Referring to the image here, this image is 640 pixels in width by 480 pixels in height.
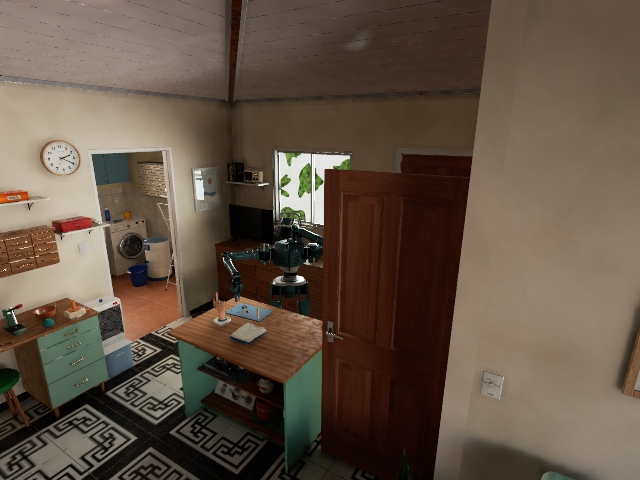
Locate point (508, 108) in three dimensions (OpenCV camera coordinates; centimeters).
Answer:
(71.1, -49.6, 139.8)

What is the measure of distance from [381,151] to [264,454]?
2.92 metres

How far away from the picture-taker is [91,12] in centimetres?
195.8

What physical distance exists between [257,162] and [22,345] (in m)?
2.99

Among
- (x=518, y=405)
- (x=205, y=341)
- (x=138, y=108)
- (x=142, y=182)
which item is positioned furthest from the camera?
(x=142, y=182)

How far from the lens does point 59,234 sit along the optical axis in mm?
3089

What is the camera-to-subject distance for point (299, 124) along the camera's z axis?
4270mm

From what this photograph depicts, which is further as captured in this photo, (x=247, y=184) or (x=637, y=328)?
(x=247, y=184)

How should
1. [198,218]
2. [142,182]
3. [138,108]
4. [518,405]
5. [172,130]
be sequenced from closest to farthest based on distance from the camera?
[518,405] → [138,108] → [172,130] → [198,218] → [142,182]

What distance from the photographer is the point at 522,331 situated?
1.56 meters

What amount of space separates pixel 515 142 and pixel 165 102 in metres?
3.64

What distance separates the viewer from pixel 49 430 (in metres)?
2.88

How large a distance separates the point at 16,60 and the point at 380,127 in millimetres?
2957

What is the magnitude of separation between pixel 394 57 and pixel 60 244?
3188 mm

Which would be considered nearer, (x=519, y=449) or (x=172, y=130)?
(x=519, y=449)

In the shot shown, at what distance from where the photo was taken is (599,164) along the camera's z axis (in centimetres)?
129.8

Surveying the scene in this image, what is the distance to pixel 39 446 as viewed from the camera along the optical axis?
2732mm

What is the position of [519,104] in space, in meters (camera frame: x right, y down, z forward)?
(0.742, -0.504, 1.378)

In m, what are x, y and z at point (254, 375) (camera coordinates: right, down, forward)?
(-0.520, 1.076, 2.942)

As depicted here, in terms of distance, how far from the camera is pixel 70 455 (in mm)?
2659

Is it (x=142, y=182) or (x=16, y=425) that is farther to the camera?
(x=142, y=182)

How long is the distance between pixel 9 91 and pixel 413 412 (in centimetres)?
367.4

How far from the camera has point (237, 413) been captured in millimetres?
2974
